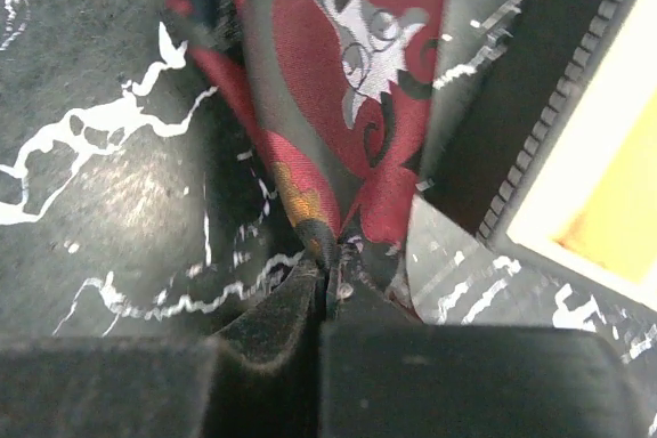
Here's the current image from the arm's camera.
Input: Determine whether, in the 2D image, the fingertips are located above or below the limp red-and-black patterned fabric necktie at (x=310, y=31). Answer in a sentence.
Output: In the 2D image, the fingertips are below the limp red-and-black patterned fabric necktie at (x=310, y=31).
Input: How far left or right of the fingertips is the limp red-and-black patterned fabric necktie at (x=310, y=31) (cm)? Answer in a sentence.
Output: To be in line with the limp red-and-black patterned fabric necktie at (x=310, y=31), the fingertips should slide 0.6 centimetres left.
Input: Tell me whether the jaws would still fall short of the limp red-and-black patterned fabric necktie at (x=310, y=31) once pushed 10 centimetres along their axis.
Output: no
